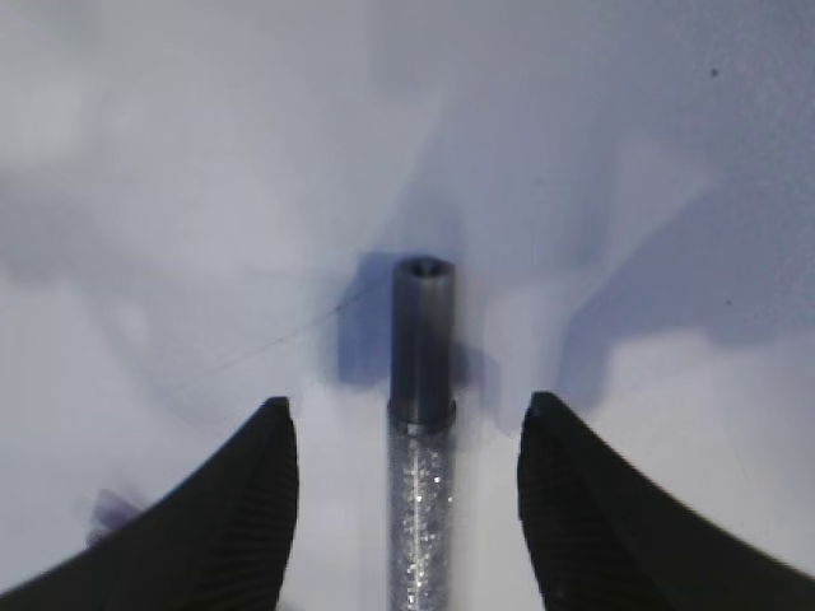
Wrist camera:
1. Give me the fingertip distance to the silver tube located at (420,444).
Distance from the claw tips to the silver tube located at (420,444) is estimated at 7 millimeters.
